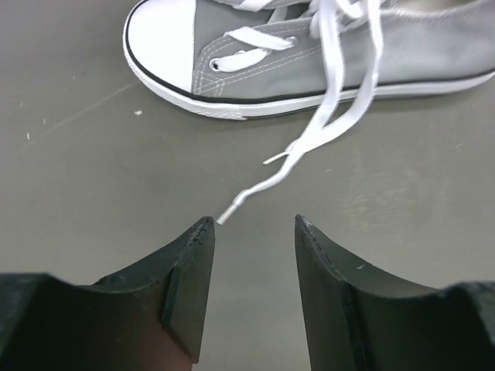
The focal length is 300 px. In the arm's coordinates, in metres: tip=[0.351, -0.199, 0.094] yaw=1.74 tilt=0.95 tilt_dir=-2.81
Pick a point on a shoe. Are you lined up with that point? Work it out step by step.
Shoe: at (236, 59)
Where the gripper would land if it went straight down: (277, 217)
Gap right in the image ≈ -0.018 m
Gap up in the image ≈ 0.101 m
Image right, in the arm's axes = (cos(yaw), sin(yaw)) = (cos(1.74), sin(1.74)) = (-0.168, 0.986)
Image up, in the arm's axes = (-sin(yaw), cos(yaw)) = (-0.986, -0.168)
Move = gap right × image right + gap up × image up = -0.018 × (-0.168, 0.986) + 0.101 × (-0.986, -0.168) = (-0.097, -0.035) m
New position = tip + move = (0.351, -0.199) + (-0.097, -0.035) = (0.254, -0.234) m
Length of the move = √((-0.097)² + (-0.035)²) = 0.103 m
Lined up (within 0.02 m)? 0.103 ≥ 0.02, so no
